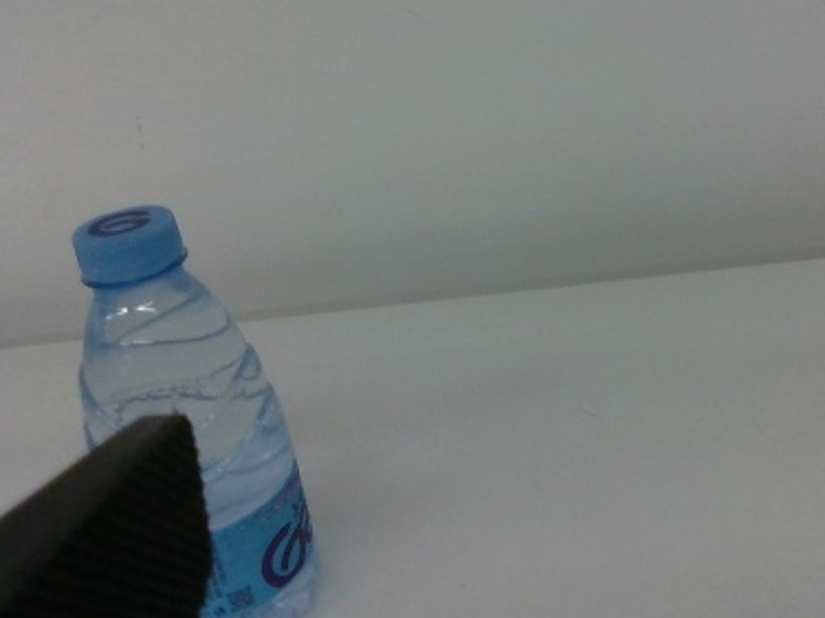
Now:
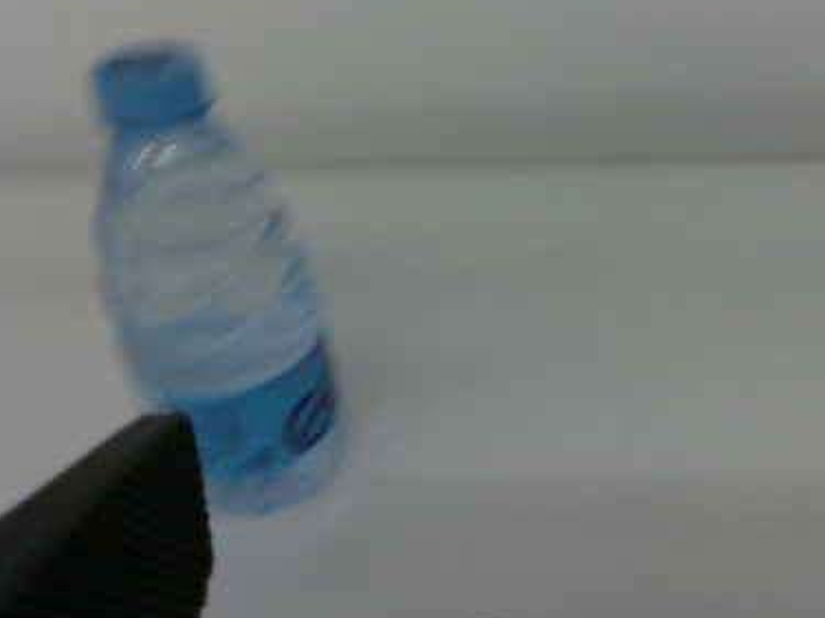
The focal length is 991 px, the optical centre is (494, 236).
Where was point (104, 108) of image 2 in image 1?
[85, 270]
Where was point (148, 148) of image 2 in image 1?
[127, 302]
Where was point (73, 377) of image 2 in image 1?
hidden
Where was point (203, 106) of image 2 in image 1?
[178, 260]
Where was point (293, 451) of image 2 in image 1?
[270, 589]
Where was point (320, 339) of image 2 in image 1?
[293, 475]
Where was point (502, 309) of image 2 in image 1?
[470, 436]
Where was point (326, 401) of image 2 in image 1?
[301, 535]
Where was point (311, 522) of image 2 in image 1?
out of view
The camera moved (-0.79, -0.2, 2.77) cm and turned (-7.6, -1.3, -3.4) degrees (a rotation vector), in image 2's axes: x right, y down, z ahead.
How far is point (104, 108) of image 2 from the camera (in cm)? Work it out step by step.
Match in image 1: (85, 270)
Lens distortion: small
With the camera's turn undone = (85, 270) rotated by (7.6, 1.3, 3.4) degrees = (111, 115)
Shift in x = 111 - 104 = 7 px, too small to triangulate
Depth ~ 30.4 cm
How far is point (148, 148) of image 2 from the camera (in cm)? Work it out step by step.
Match in image 1: (127, 302)
Lens distortion: small
With the camera's turn undone = (127, 302) rotated by (7.6, 1.3, 3.4) degrees = (153, 149)
Shift in x = 153 - 148 = 5 px, too small to triangulate
Depth ~ 30.0 cm
